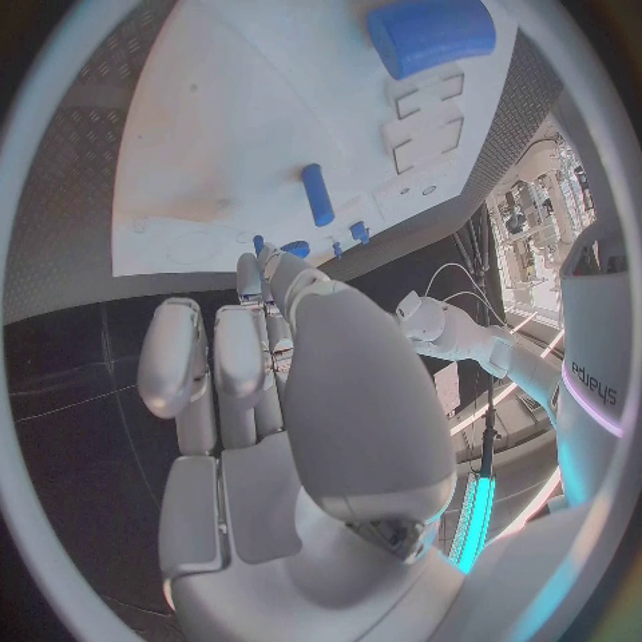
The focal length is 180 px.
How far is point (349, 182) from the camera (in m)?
0.169
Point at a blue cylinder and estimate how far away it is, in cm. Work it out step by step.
Pixel: (313, 179)
Edges: (309, 165), (326, 224)
Span in the image = √((326 - 309)² + (224 - 165)²) = 61 px
Physical span ≈ 4.4 cm
Depth = focal length · physical span / span in the image = 180 · 4.4 / 61 = 13.0 cm
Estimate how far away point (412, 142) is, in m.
0.105
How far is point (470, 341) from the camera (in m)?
0.353
